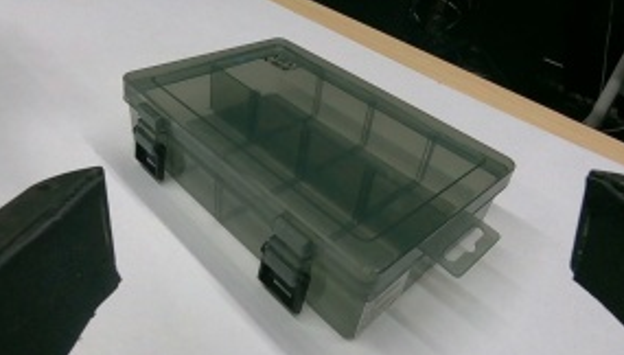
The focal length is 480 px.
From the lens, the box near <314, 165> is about 28.6 centimeters away.
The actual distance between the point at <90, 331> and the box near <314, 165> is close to 14.6 centimeters.
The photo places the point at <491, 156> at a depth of 27.3 centimeters.
